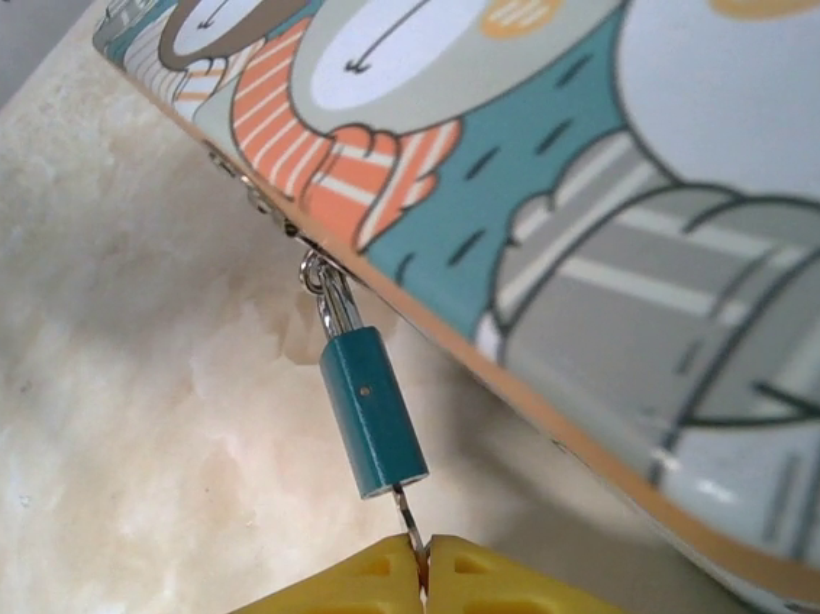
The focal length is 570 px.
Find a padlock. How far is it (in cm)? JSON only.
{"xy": [374, 413], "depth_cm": 8.5}
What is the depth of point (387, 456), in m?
0.08
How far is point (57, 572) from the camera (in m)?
0.16
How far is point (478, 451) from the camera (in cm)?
11.6
